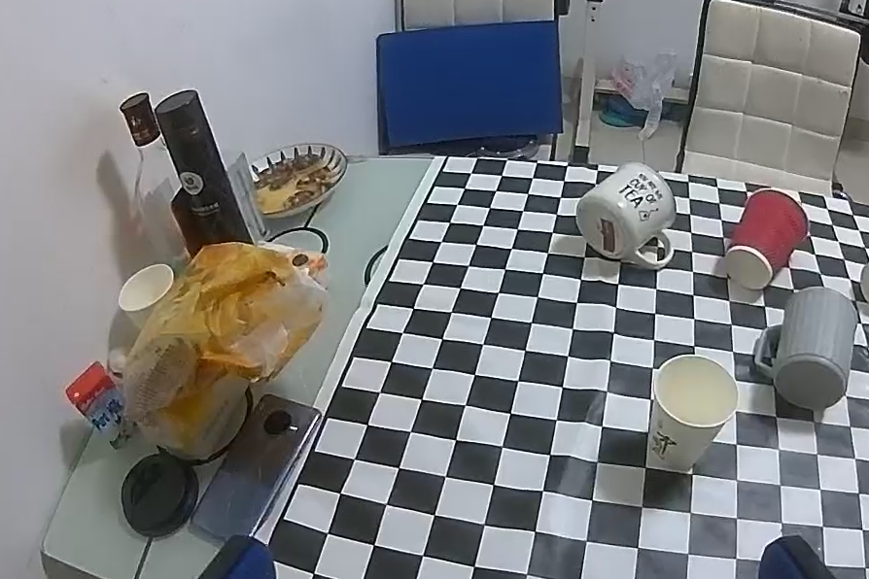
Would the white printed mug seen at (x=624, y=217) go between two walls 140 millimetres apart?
Yes
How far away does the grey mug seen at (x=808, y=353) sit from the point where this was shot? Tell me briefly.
Around 500 millimetres.
